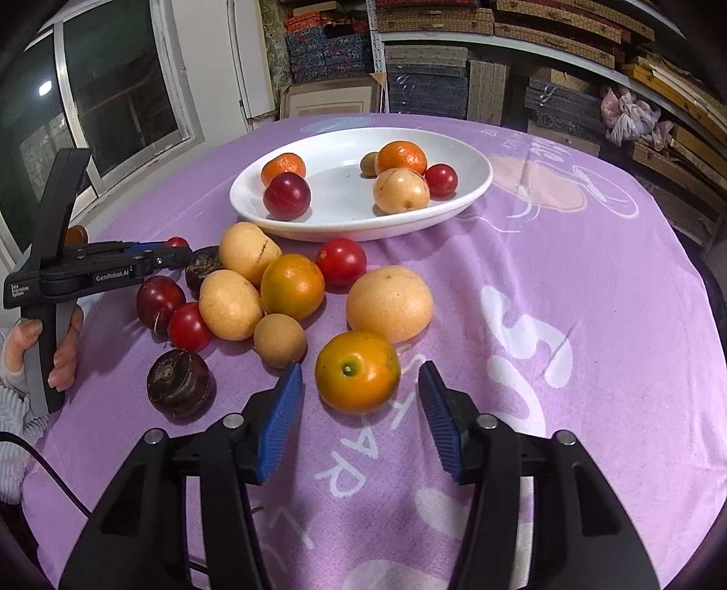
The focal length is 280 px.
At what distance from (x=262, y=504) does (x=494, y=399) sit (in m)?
0.119

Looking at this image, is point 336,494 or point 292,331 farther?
point 292,331

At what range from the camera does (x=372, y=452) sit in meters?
0.115

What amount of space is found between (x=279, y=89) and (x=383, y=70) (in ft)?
2.189

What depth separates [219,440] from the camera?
6.5cm

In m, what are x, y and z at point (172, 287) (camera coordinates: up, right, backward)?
(0.007, -0.125, -0.157)

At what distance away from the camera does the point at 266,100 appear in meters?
1.278

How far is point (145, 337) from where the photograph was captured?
0.174 metres

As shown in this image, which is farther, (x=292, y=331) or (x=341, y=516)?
(x=292, y=331)

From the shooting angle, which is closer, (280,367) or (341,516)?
(341,516)

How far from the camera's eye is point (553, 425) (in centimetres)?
10.7

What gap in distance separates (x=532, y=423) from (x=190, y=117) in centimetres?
166.9

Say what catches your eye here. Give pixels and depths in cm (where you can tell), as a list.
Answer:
- plate [473, 191]
- orange-yellow fruit [358, 371]: 10.6 cm
- tomato [177, 242]: 21.8 cm

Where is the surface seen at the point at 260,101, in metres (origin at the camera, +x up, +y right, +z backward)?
(1.149, -0.574, -1.251)

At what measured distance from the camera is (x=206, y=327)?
0.490ft

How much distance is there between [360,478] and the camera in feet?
0.350

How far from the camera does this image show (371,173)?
0.896 ft

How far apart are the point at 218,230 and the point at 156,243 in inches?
2.82
